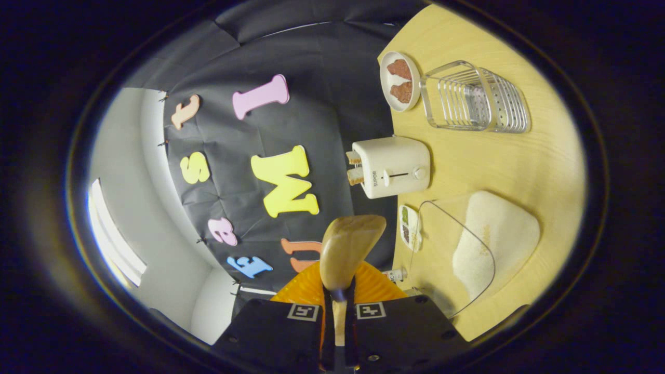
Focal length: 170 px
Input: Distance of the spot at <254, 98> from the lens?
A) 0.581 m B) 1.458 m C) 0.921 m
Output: A)
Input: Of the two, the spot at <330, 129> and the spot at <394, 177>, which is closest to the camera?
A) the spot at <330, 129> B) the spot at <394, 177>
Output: B)
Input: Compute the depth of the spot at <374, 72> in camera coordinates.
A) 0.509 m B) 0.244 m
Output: A)
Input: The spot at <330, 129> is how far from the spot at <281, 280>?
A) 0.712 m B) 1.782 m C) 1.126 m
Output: C)
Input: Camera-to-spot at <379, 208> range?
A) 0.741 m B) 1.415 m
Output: A)
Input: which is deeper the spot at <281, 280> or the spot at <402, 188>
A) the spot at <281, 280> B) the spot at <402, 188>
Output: A)
